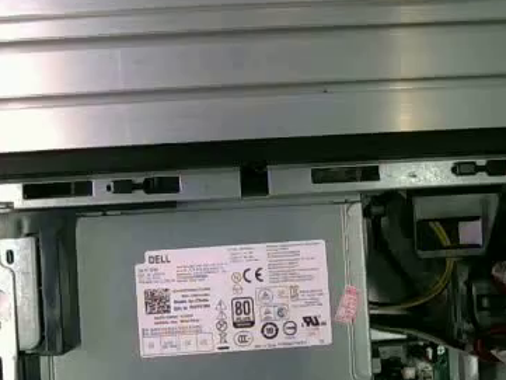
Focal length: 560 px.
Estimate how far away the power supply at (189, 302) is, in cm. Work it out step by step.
Real size: about 11.4 cm
Edge pixels: (79, 309), (363, 292)
Size in pixels = sqrt((363 - 79)^2 + (309 - 292)^2) = 285 px
Depth = focal length * real size / size in pixels = 560 * 11.4 / 285 = 22.4 cm
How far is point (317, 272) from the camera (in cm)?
22.4
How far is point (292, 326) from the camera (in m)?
0.224
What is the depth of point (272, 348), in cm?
22.4
